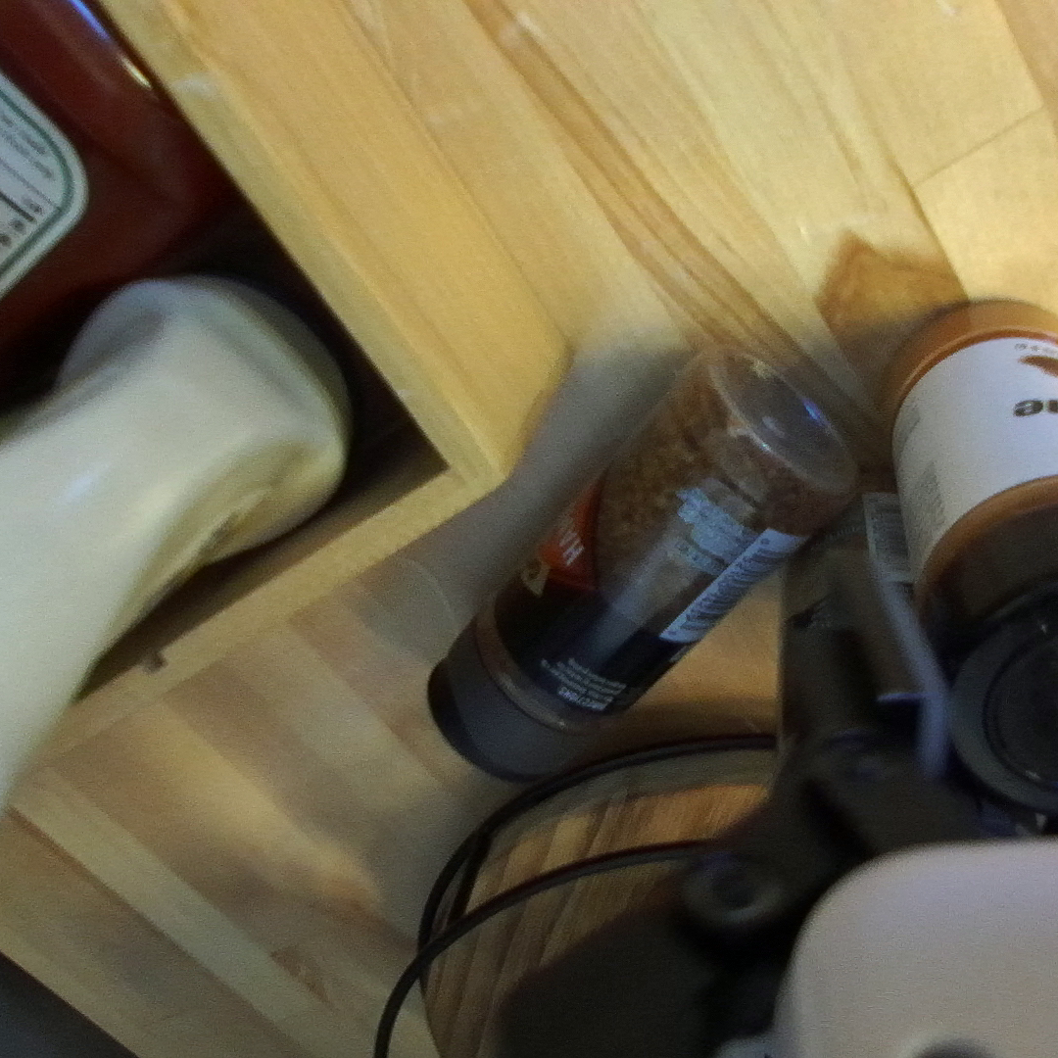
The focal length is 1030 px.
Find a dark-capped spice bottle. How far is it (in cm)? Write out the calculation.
Location: (657, 568)
Opposite edges: (572, 507), (714, 626)
Apparent span = sqrt((714 - 572)^2 + (626 - 507)^2) = 185 px
Actual span ≈ 4.0 cm
Depth = focal length * actual span / apparent span = 1030 * 4.0 / 185 = 22.3 cm
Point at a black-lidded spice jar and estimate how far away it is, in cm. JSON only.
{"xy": [1019, 443], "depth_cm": 16.2}
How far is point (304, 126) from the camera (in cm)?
16.9
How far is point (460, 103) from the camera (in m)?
0.211
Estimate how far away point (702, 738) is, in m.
0.289
